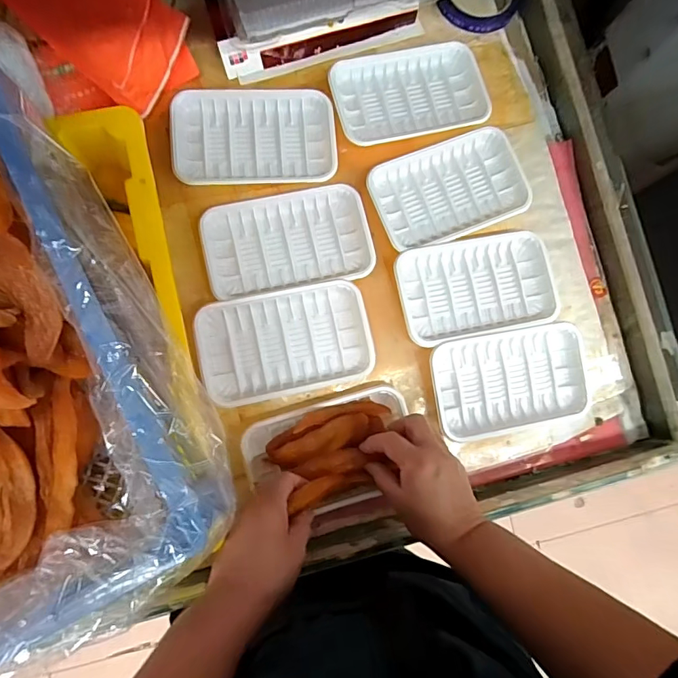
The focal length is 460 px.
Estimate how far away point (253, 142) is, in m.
0.498
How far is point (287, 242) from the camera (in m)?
0.486
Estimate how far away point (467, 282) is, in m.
0.496
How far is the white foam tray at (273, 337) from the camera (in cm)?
48.2
